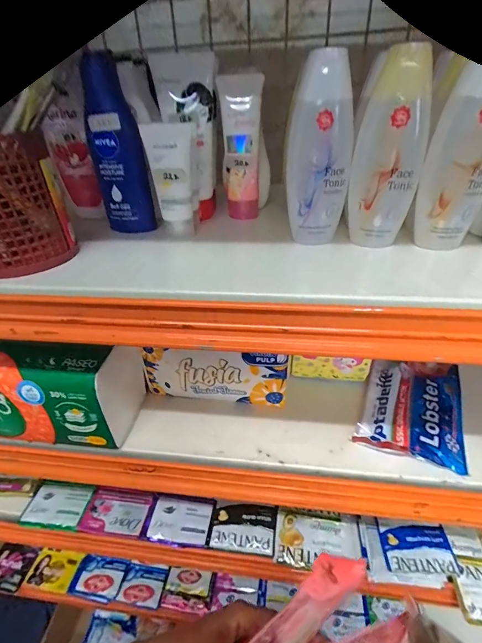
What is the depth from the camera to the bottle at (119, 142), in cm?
31.2
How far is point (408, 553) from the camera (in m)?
0.425
